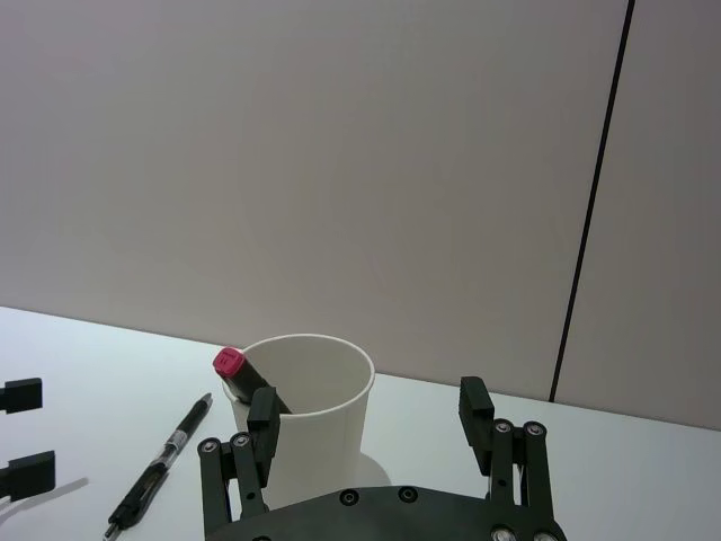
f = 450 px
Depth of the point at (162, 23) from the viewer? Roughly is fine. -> The camera is 39 centimetres from the point at (162, 23).
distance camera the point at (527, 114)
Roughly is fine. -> It's 34 centimetres away.
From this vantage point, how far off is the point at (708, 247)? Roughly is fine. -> The point at (708, 247) sits about 33 centimetres away.
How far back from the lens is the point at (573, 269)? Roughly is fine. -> Close to 37 centimetres.
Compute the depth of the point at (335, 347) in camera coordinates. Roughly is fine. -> 30 centimetres, roughly.
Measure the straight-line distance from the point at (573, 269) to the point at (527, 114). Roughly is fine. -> Roughly 13 centimetres in a straight line.
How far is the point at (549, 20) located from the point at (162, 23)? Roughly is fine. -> Approximately 32 centimetres.
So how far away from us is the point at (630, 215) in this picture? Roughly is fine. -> About 34 centimetres from the camera.
